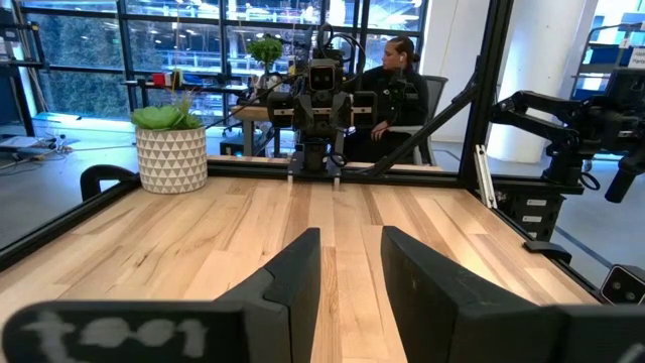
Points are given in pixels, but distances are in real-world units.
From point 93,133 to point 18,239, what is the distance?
446.0 cm

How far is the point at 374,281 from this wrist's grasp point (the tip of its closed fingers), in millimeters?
326

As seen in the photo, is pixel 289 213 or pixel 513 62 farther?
pixel 513 62

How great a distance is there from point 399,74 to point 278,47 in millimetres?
860

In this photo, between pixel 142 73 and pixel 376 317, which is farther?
pixel 142 73

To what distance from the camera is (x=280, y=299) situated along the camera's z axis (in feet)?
0.201

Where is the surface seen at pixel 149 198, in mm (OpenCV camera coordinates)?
(-336, 25, 624)

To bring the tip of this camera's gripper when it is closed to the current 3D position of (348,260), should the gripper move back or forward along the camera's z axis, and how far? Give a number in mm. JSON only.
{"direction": "forward", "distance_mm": 348}

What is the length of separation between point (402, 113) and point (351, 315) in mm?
1927

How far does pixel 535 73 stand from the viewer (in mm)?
3476

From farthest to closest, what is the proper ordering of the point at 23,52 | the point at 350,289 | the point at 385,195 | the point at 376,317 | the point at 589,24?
the point at 23,52, the point at 589,24, the point at 385,195, the point at 350,289, the point at 376,317

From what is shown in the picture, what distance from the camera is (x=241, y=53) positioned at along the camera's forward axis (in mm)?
3911

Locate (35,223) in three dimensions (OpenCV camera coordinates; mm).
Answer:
(-1922, 256, 2148)

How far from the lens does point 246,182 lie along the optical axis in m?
0.745

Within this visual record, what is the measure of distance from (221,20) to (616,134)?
13.252ft

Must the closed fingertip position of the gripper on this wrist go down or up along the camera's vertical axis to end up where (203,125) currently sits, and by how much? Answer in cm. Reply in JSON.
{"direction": "up", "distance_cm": 14.4}

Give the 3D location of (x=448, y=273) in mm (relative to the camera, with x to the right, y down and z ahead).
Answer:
(28, 20, 72)

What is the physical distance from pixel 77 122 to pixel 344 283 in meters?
4.958

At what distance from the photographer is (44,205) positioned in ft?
7.910

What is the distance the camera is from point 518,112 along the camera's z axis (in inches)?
31.53

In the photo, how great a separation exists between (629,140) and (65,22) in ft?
16.832

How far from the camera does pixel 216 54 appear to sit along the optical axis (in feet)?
12.763

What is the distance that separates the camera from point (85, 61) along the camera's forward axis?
390.3cm

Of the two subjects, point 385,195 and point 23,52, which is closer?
point 385,195

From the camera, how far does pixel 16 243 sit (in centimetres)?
42.4

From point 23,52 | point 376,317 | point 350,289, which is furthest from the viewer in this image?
point 23,52

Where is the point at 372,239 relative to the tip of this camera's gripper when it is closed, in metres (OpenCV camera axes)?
(0.066, 0.068, 0.410)
